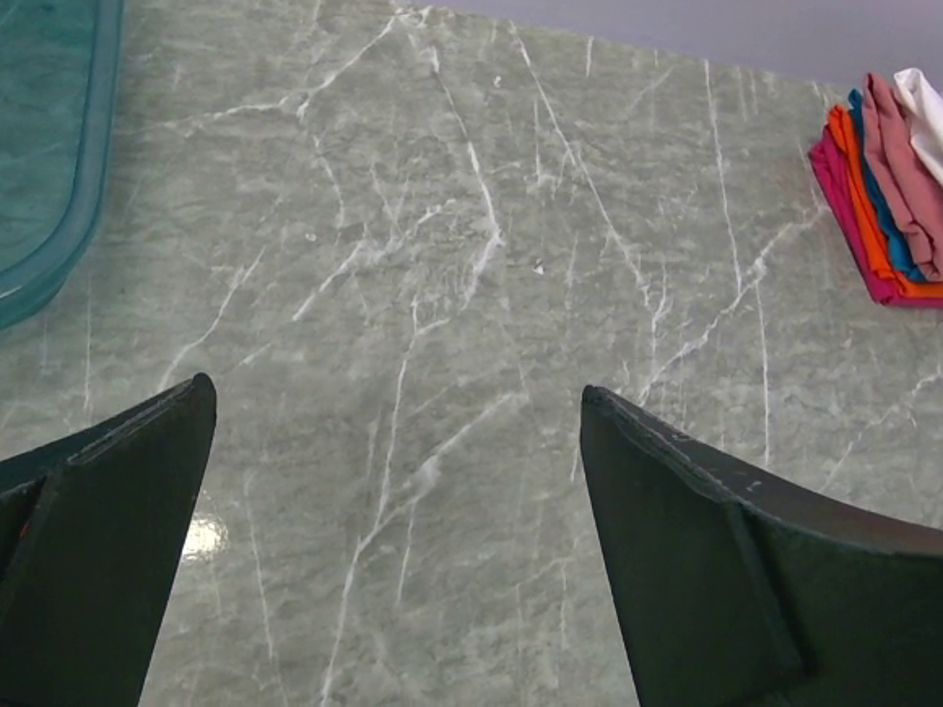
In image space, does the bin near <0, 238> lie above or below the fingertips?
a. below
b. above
b. above
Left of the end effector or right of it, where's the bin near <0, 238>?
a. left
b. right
a. left
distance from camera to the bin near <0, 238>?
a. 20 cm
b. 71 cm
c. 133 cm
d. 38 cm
d. 38 cm
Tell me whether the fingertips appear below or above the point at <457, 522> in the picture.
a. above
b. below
a. above
